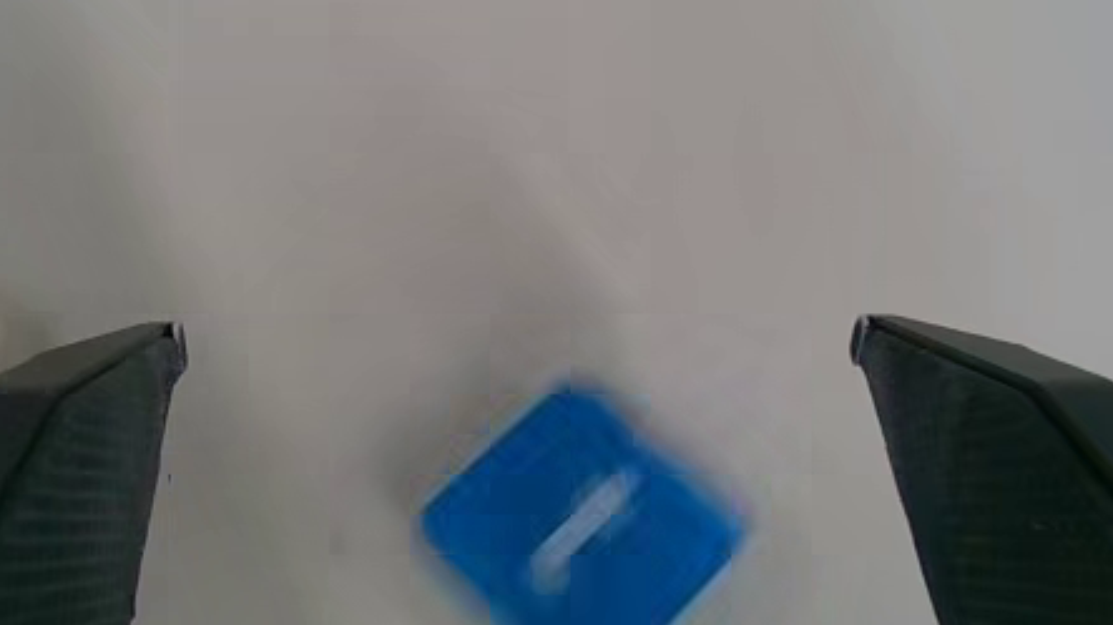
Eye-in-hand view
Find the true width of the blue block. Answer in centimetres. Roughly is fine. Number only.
3
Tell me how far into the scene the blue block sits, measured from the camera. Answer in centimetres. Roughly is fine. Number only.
12
